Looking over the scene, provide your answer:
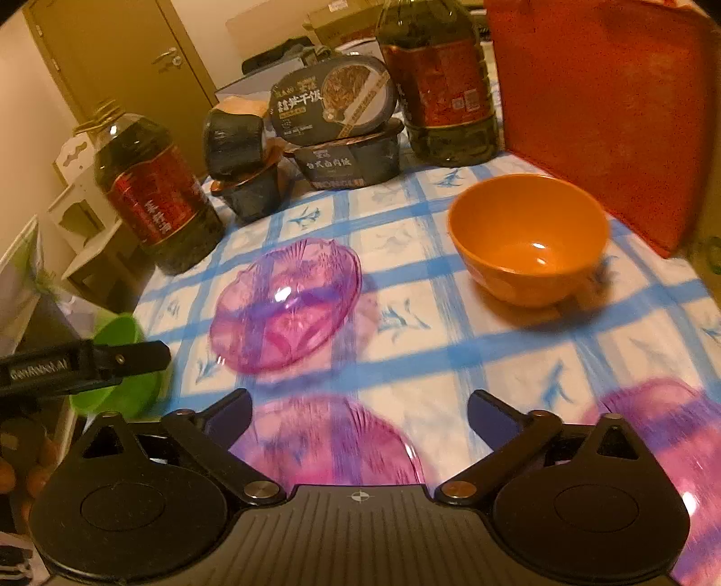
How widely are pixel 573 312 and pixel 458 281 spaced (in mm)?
123

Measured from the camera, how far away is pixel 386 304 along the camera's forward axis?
34.6 centimetres

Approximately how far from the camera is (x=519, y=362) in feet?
0.851

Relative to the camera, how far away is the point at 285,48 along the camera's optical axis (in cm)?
115.9

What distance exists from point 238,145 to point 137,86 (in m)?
1.516

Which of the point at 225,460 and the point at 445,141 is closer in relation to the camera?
the point at 225,460

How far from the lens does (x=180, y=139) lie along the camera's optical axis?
149.0 centimetres

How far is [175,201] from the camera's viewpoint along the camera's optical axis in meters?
0.475

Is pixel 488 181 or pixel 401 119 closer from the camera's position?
pixel 488 181

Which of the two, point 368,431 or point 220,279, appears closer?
point 368,431

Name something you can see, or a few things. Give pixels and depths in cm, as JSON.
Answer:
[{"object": "orange bowl", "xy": [529, 237], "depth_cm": 31.8}]

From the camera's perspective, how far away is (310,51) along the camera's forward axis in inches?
30.05

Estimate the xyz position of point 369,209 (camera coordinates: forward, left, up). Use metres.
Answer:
(0.466, -0.014, 0.146)

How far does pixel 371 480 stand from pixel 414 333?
140 mm

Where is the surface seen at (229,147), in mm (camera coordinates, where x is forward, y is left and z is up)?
(443, 198, 251)

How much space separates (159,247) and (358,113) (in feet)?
1.285

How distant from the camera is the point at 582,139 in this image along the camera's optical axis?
30.4 cm

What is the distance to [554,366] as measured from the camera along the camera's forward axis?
0.805ft
